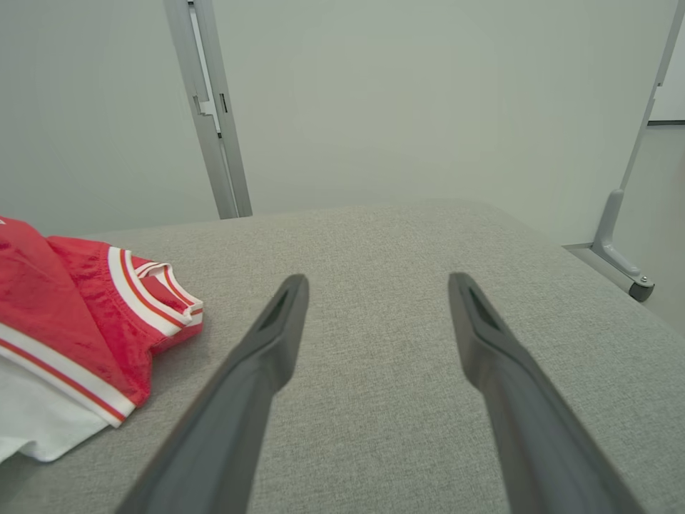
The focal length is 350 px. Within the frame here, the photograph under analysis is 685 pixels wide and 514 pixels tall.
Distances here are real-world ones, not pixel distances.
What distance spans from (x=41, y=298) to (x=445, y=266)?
0.327 metres

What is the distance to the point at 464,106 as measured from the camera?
72.6 cm

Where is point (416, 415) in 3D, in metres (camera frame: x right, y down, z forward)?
(0.048, 0.103, 0.225)

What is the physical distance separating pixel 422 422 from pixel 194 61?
67.6 centimetres

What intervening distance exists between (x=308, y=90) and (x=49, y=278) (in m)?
0.568

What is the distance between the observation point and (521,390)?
69 mm

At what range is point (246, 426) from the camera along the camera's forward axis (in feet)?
0.226

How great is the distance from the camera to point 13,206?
0.694m

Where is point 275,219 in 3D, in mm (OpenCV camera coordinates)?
(-89, -50, 472)

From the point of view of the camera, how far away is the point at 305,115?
27.45 inches

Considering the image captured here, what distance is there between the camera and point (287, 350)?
88 mm

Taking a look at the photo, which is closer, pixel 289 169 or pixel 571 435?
pixel 571 435

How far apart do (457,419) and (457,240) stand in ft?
0.784

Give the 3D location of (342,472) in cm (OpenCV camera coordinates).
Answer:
(0.0, 12.3, 20.0)

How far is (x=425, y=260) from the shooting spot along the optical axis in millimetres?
374

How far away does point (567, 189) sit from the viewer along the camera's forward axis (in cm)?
88.1

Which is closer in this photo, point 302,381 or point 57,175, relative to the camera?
point 302,381

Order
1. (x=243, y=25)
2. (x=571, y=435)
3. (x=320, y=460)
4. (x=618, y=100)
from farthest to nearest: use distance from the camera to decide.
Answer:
1. (x=618, y=100)
2. (x=243, y=25)
3. (x=320, y=460)
4. (x=571, y=435)

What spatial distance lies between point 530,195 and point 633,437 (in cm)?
78.1

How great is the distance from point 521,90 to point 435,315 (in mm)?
662

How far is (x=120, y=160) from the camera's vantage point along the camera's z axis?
68.6 cm

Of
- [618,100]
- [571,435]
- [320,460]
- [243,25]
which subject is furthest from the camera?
[618,100]

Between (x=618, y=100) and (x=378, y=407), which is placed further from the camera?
(x=618, y=100)
